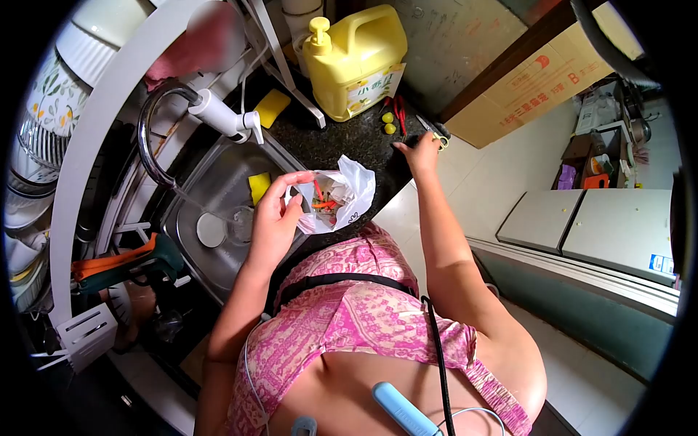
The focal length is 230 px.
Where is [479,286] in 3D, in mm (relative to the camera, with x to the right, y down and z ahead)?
(182, 86, 260)

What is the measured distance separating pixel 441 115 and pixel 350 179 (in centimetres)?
32.6

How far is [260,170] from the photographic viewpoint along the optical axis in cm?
71.5

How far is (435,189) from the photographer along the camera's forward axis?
41.0 centimetres

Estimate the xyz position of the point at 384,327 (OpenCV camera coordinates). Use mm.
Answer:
(38, 104, 206)

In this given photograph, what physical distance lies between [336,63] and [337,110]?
0.166 m

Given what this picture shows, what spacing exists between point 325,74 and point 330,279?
351 mm

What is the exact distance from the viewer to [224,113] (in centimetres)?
38.7

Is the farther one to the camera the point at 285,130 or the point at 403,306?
the point at 285,130

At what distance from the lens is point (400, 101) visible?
520 mm

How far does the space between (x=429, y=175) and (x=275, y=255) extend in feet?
1.075

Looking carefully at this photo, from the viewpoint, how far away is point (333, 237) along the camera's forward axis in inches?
21.84

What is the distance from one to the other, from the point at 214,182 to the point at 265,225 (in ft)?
1.621

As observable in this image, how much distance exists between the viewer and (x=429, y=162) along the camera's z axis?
1.450ft

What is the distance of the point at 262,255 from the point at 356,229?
320 mm

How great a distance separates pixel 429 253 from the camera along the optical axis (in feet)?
1.276

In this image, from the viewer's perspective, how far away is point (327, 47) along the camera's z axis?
0.271 meters

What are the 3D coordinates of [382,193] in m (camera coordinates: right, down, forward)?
(0.089, -0.075, 0.556)

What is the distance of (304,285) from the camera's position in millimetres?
356

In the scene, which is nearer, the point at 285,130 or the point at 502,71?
the point at 502,71
